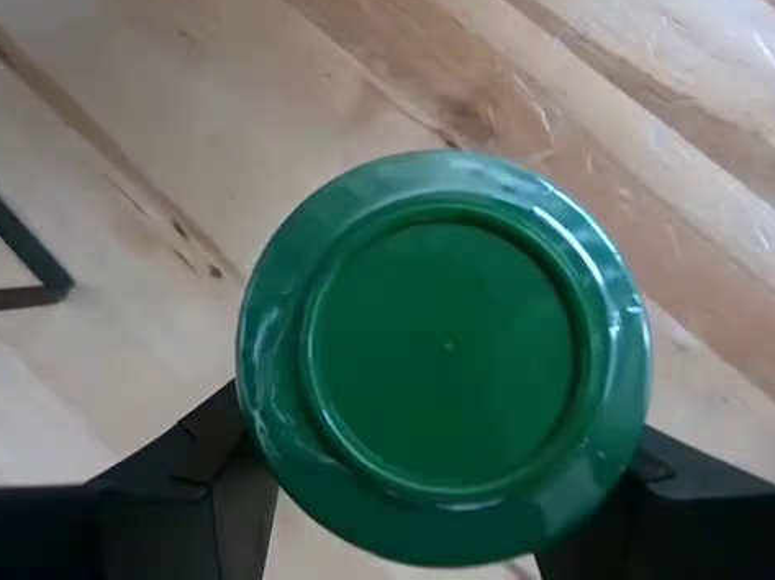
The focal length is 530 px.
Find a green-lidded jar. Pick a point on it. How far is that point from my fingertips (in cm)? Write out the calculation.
Where the fingertips would meet: at (393, 378), depth ≈ 10.9 cm
Green-lidded jar: at (446, 348), depth ≈ 6.3 cm
Forward = object depth - fingertip depth = 6.3 - 10.9 = -4.6 cm
Right of the fingertips ≈ 0.2 cm
Down from the fingertips ≈ -1.1 cm
Total distance = sqrt(forward^2 + right^2 + down^2) = sqrt((-4.6)^2 + 0.2^2 + (-1.1)^2) = 4.7 cm
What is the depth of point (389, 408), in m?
0.063
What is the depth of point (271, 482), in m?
0.083
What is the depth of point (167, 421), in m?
0.205
